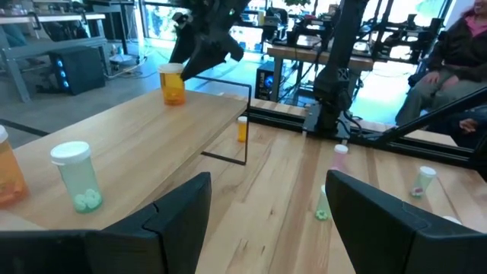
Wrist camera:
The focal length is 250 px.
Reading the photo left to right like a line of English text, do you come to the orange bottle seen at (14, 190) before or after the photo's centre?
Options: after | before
before
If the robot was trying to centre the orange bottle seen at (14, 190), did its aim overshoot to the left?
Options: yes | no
no
